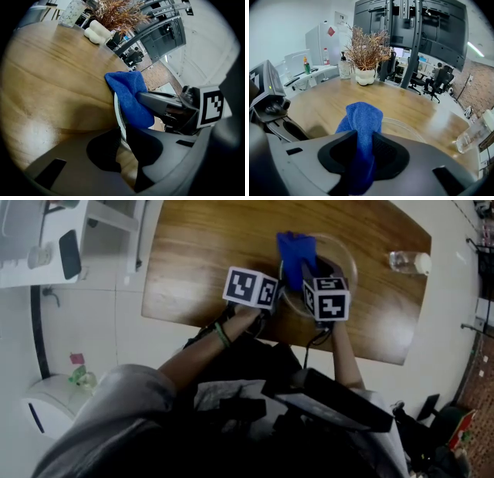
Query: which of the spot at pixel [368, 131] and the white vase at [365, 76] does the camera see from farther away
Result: white vase at [365, 76]
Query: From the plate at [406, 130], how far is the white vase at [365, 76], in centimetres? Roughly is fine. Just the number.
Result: 28
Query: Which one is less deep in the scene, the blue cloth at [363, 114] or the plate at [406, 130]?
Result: blue cloth
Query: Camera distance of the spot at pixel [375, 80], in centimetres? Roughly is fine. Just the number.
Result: 42
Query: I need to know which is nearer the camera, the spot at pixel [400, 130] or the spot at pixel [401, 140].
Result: spot at pixel [401, 140]
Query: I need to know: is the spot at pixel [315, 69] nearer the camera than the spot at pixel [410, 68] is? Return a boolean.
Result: False
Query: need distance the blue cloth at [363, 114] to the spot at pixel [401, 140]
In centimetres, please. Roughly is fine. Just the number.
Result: 7
